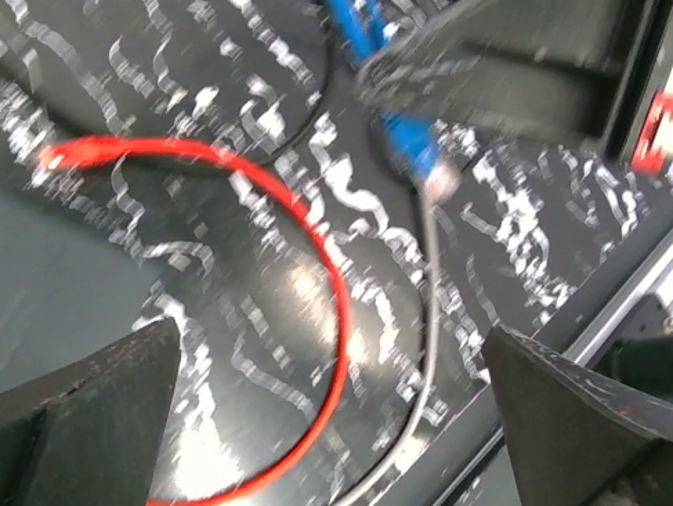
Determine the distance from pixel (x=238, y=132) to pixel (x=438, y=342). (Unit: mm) about 211 mm
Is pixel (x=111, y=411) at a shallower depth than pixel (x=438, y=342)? yep
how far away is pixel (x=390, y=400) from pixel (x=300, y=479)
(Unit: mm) about 83 mm
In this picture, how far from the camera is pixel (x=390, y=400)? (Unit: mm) about 371 mm
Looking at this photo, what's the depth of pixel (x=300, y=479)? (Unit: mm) about 327 mm
